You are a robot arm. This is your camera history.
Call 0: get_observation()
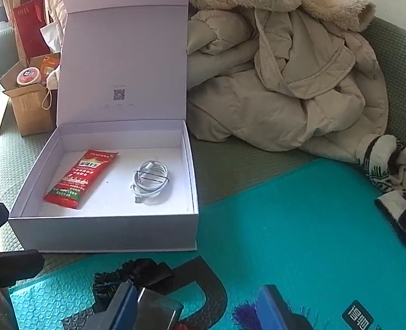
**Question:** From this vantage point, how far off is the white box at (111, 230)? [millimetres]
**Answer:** The white box at (111, 230) has a depth from the camera of 277 mm.

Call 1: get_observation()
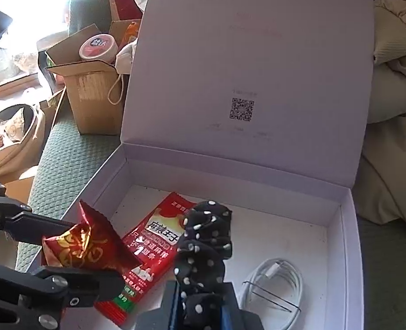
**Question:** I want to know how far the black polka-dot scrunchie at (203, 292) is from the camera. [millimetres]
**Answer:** The distance from the camera to the black polka-dot scrunchie at (203, 292) is 107 mm.

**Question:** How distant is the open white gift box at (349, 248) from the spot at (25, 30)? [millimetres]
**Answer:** The estimated distance from the open white gift box at (349, 248) to the spot at (25, 30) is 2442 mm.

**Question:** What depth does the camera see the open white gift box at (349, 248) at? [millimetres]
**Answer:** The picture puts the open white gift box at (349, 248) at a depth of 188 mm.

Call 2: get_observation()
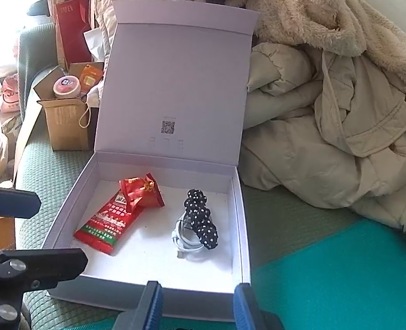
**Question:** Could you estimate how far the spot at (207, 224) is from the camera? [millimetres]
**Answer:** The spot at (207, 224) appears at a camera distance of 344 mm.

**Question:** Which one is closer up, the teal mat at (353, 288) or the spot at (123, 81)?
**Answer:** In the depth comparison of the teal mat at (353, 288) and the spot at (123, 81), the closer one is the teal mat at (353, 288).

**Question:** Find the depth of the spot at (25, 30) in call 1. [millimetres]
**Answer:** The distance from the camera to the spot at (25, 30) in call 1 is 1655 mm.

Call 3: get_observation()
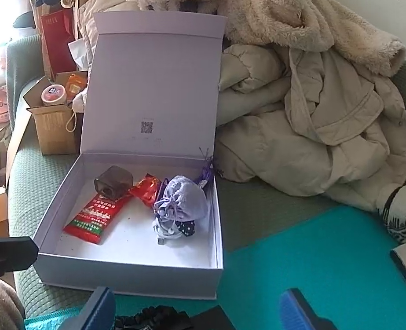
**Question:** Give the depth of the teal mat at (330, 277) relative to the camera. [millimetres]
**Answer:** The teal mat at (330, 277) appears at a camera distance of 341 mm.

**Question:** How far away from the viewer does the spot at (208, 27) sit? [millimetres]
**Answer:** The picture puts the spot at (208, 27) at a depth of 452 mm.

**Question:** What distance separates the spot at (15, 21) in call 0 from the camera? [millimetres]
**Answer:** The distance between the lens and the spot at (15, 21) in call 0 is 733 mm.

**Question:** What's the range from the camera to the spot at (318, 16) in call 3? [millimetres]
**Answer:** The range from the camera to the spot at (318, 16) in call 3 is 440 mm.

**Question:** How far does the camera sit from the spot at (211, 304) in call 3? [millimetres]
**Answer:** Seen from the camera, the spot at (211, 304) in call 3 lies at a depth of 290 mm.

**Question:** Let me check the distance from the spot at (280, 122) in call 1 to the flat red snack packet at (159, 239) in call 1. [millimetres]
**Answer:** The actual distance between the spot at (280, 122) in call 1 and the flat red snack packet at (159, 239) in call 1 is close to 149 mm.

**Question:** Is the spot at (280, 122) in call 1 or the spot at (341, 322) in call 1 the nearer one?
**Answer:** Of the spot at (280, 122) in call 1 and the spot at (341, 322) in call 1, the shallower in depth is the spot at (341, 322) in call 1.

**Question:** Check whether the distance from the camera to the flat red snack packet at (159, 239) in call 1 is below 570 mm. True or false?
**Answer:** true

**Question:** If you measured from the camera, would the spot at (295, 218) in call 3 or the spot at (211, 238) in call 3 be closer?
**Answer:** For the spot at (295, 218) in call 3 versus the spot at (211, 238) in call 3, closer to the camera is the spot at (211, 238) in call 3.

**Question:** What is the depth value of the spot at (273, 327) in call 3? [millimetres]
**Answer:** The range from the camera to the spot at (273, 327) in call 3 is 270 mm.

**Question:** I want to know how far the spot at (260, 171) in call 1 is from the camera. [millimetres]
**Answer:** By my estimate, the spot at (260, 171) in call 1 is 241 mm from the camera.

